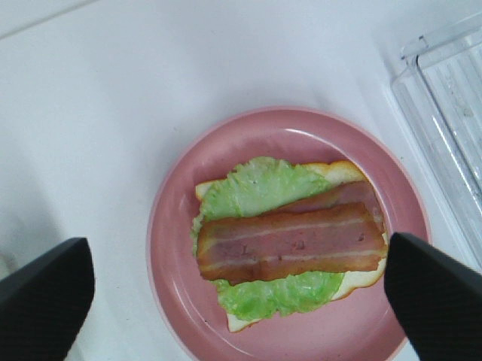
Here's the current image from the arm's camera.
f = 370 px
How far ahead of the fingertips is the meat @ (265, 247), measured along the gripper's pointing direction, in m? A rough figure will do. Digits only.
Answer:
0.12
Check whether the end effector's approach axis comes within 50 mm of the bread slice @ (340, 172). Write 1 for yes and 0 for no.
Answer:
0
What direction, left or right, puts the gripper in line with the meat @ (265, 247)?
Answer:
right
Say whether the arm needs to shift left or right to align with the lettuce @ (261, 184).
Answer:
right
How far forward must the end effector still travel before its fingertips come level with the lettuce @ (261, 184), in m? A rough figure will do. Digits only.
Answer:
0.15
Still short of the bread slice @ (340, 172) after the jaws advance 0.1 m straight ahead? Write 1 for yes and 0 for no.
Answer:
1
